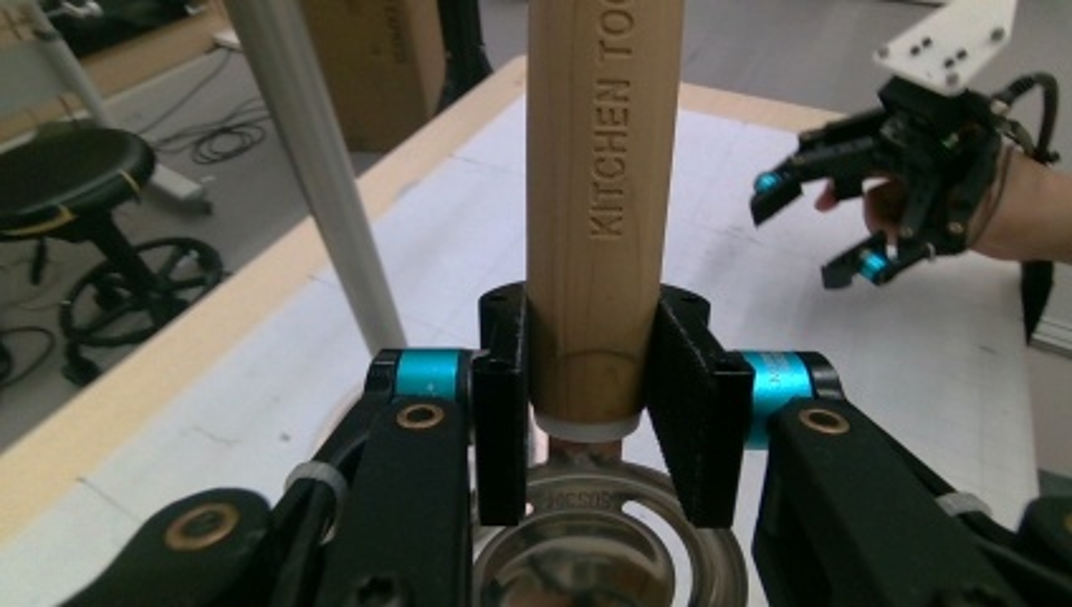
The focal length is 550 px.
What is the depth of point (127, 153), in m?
0.989
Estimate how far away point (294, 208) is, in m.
1.596
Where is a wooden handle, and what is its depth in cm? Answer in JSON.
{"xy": [605, 44], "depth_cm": 8.1}
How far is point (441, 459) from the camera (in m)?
0.062
